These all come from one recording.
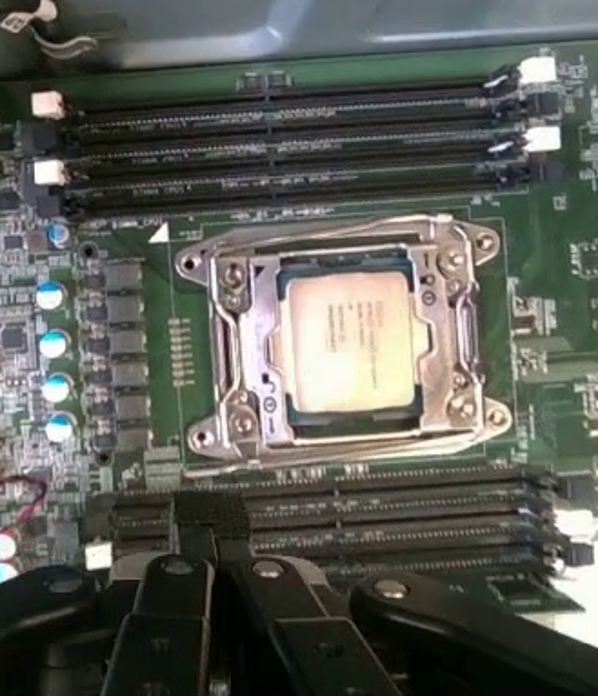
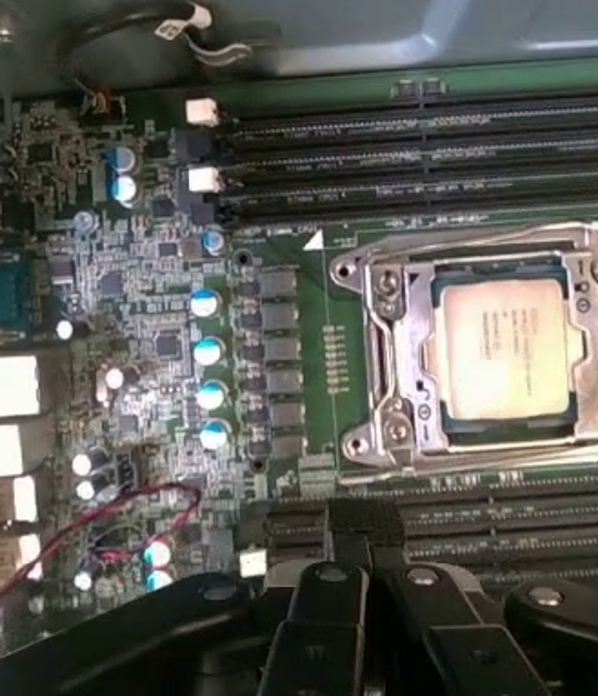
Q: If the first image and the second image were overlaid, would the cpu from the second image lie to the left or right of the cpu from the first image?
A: right
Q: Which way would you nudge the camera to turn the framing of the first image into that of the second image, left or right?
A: left
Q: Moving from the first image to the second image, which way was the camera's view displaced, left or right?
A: left
